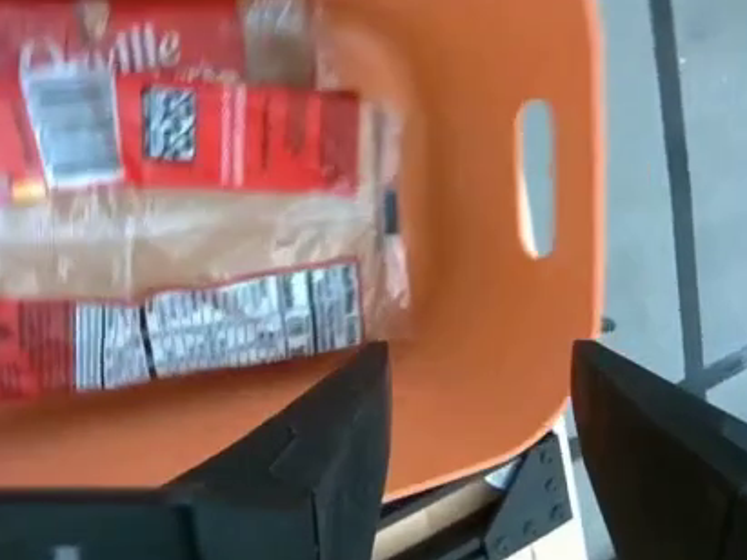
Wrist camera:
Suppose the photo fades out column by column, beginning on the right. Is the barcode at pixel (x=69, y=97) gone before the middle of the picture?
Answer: no
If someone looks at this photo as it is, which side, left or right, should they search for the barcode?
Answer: left
